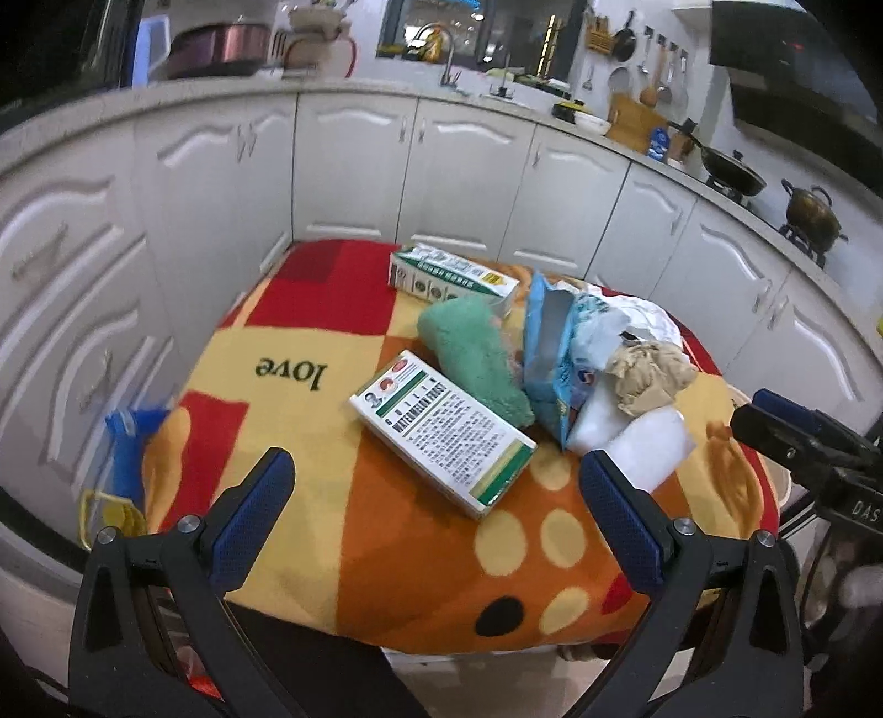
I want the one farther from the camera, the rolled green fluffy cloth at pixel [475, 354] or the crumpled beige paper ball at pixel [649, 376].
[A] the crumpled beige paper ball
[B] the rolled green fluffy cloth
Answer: B
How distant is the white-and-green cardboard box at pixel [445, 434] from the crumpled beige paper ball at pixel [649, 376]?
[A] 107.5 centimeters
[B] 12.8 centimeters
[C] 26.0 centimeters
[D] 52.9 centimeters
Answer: B
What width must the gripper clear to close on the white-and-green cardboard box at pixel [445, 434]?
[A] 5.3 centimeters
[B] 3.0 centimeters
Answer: A
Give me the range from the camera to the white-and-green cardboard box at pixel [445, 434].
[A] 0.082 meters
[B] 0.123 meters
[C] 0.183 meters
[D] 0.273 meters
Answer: C
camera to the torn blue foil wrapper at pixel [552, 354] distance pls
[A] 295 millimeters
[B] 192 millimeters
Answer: B
